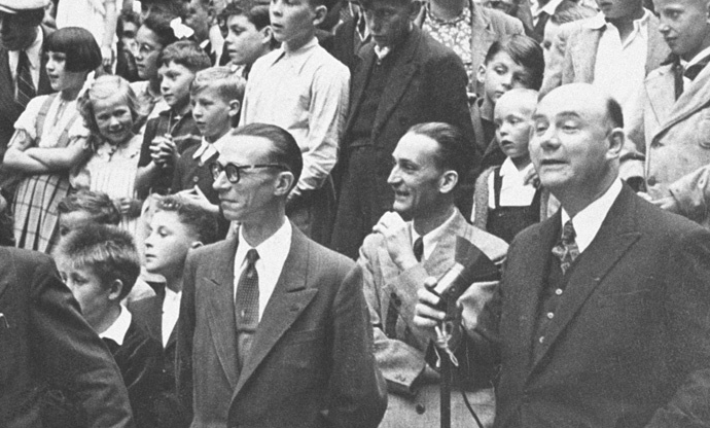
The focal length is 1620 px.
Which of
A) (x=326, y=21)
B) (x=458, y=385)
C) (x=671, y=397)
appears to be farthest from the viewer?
(x=326, y=21)

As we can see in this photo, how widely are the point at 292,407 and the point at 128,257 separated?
4.09 feet

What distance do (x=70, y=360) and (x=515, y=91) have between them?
2048mm

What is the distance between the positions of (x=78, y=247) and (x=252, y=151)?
45.4 inches

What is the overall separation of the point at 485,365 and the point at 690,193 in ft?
2.98

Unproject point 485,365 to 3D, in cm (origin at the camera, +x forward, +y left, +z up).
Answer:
(446, -36, -42)

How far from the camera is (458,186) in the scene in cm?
498

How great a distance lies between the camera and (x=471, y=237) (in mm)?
4779

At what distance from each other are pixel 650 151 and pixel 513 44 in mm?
1137

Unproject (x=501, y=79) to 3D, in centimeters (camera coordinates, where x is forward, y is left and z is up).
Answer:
(610, -54, 50)

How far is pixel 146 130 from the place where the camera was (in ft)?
23.1

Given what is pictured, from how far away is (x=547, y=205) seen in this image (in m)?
5.41

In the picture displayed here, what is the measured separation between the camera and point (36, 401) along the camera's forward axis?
4272mm

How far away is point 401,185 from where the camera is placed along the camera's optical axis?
4820 millimetres

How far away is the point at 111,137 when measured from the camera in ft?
23.2

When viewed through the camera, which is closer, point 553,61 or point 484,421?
point 484,421

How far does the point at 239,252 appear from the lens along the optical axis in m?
4.48

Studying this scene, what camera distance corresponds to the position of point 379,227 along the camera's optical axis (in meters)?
4.83

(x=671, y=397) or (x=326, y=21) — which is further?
(x=326, y=21)

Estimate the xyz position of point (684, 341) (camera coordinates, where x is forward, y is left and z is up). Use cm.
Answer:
(390, -78, -30)

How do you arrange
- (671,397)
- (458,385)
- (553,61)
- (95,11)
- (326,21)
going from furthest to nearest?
(95,11) → (326,21) → (553,61) → (458,385) → (671,397)

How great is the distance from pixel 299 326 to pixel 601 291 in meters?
0.82

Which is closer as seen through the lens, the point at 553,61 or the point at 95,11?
the point at 553,61
